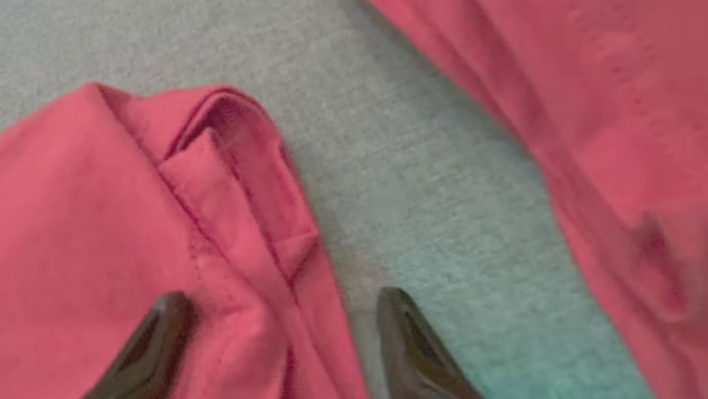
Measured from the camera, the spot at pixel (35, 352) is 9.1 cm away.
The spot at pixel (406, 262) lies at roughly 10.0 cm from the camera.
Between the spot at pixel (2, 209) and the spot at pixel (643, 281), the one closer to the camera is the spot at pixel (643, 281).
Out of the spot at pixel (255, 2) and the spot at pixel (396, 131), closest to the camera is the spot at pixel (396, 131).
The z-distance from the camera to the spot at pixel (159, 168) is 10.8 cm.
